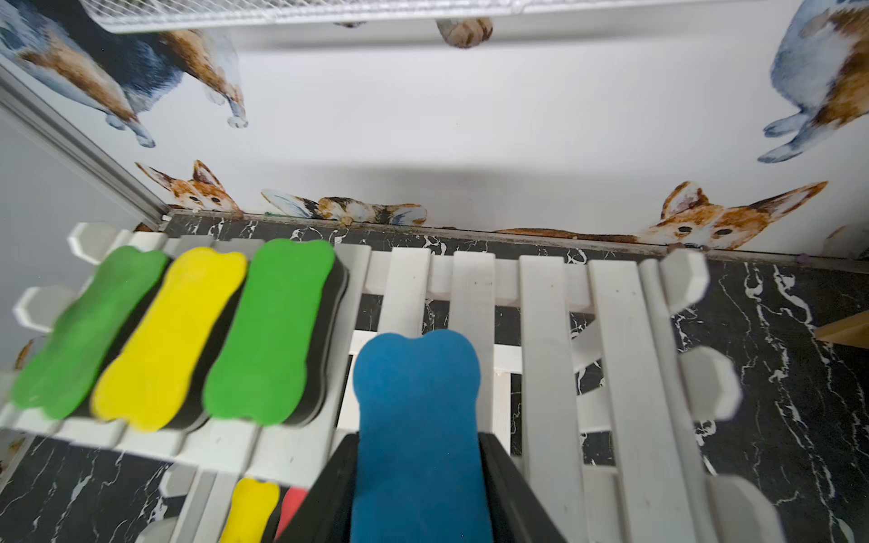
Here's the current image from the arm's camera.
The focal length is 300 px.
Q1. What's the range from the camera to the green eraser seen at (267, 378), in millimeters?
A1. 112 millimeters

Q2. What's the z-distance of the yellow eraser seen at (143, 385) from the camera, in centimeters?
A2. 11.5 centimeters

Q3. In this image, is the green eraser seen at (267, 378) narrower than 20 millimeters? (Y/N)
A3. N

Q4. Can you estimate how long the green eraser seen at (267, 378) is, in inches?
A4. 2.8 inches

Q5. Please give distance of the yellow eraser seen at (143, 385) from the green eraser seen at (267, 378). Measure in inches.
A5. 1.9 inches

